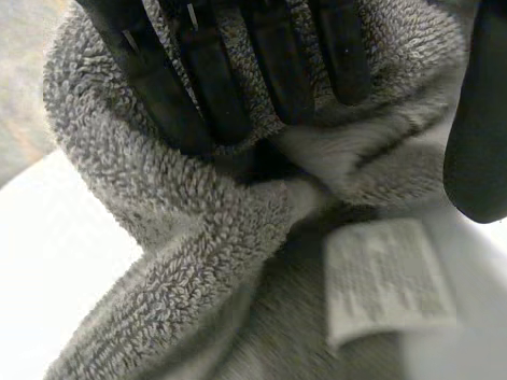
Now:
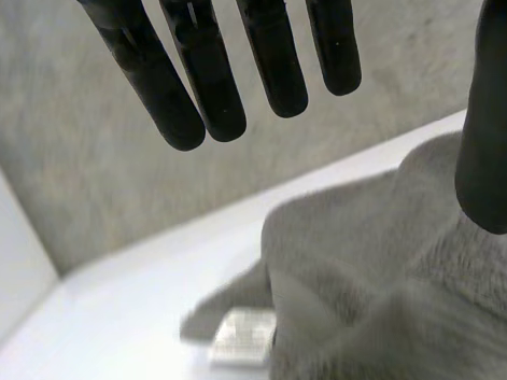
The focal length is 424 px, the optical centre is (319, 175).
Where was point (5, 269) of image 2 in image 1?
out of view
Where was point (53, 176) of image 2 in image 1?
out of view
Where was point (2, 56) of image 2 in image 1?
out of view
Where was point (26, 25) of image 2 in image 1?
out of view
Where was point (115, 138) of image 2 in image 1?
out of view
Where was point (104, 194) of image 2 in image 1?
[1, 102]
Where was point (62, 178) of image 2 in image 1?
out of view
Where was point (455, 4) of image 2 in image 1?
out of view
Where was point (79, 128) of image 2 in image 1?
out of view
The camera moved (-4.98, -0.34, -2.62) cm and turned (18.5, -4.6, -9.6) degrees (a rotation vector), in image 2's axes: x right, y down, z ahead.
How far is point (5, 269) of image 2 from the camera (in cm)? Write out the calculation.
Same point in image 1: out of view, so can't triangulate
Depth by eye ≈ 51.9 cm
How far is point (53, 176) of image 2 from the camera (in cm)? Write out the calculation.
Same point in image 1: out of view, so can't triangulate
Depth by eye ≈ 61.2 cm
